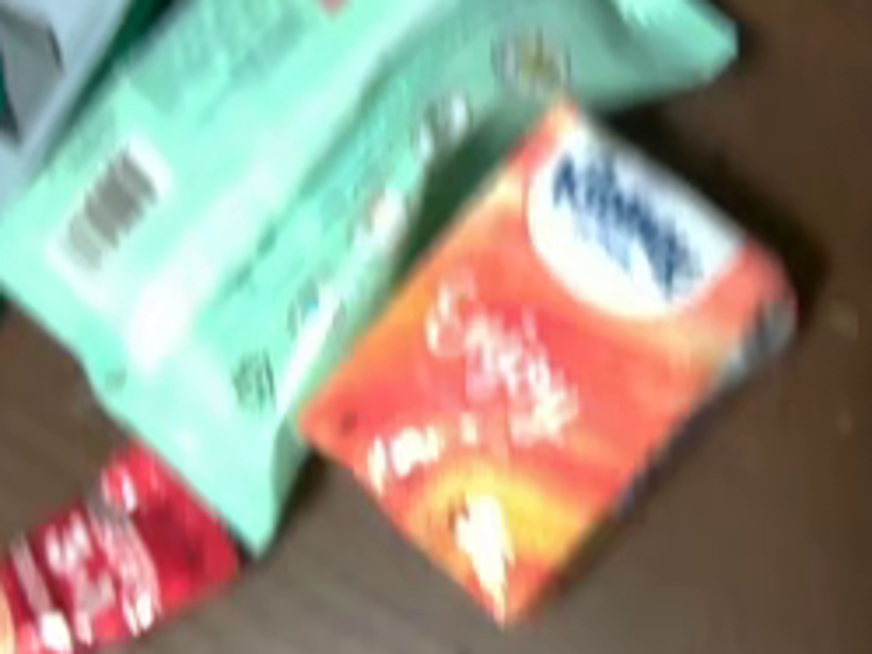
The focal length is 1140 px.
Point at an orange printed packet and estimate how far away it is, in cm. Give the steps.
Location: (597, 302)
Opposite edges: (399, 522), (696, 196)
Span in pixels = √((696 − 399)² + (522 − 196)²) = 441 px
Real span ≈ 7.3 cm
Depth = focal length × real span / span in pixels = 1140 × 7.3 / 441 = 18.9 cm
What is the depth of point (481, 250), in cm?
19.0
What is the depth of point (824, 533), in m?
0.206
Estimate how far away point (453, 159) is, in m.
0.197
